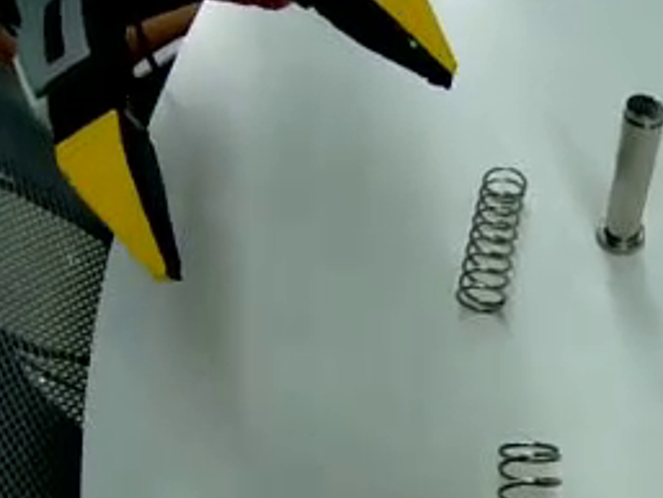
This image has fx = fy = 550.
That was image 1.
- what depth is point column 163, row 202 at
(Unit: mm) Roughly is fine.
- 147 millimeters
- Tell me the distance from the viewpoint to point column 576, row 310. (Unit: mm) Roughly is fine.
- 155 millimeters
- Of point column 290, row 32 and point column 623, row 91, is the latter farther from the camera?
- nope
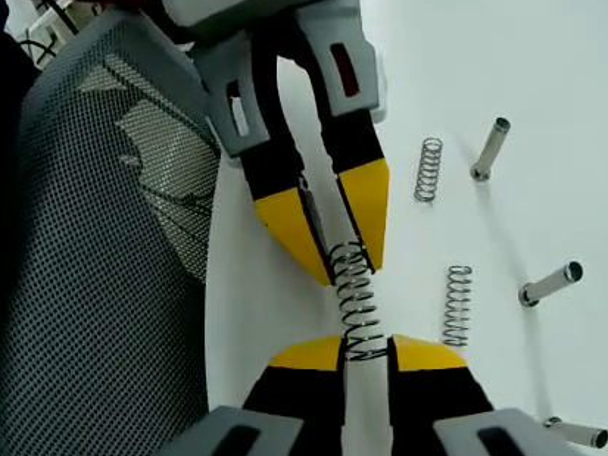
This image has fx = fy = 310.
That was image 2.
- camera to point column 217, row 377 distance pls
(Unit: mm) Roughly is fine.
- 189 millimeters
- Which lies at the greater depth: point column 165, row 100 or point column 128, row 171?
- point column 165, row 100
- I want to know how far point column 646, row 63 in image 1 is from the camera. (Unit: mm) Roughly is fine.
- 218 millimeters
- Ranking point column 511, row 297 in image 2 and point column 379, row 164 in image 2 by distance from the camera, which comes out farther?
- point column 511, row 297 in image 2
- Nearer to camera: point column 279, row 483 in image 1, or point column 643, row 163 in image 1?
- point column 643, row 163 in image 1
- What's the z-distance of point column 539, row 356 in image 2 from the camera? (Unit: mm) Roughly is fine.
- 147 millimeters
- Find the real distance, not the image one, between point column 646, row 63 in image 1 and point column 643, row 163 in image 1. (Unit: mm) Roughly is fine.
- 124 millimeters
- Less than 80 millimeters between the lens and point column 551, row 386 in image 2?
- nope
